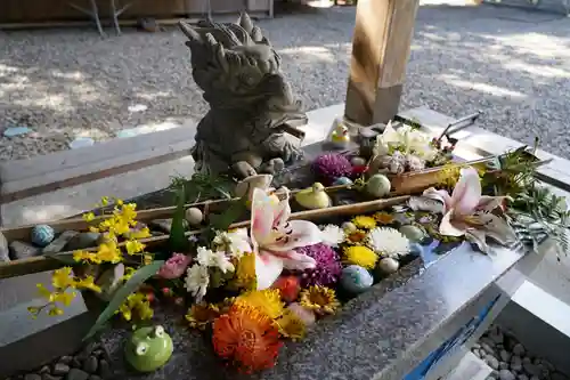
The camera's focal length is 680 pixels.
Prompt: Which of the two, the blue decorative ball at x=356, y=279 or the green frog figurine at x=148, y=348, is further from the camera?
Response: Looks like the blue decorative ball.

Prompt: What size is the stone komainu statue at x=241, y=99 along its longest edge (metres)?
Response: 0.342 m.

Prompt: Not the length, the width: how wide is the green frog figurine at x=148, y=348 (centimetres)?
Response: 6.9 cm wide.

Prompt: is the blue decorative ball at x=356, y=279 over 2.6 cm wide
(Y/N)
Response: Y

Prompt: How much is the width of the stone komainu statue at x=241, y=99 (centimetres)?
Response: Best guess: 21.9 cm.

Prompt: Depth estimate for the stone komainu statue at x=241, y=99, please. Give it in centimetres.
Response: About 152.2 cm from the camera.

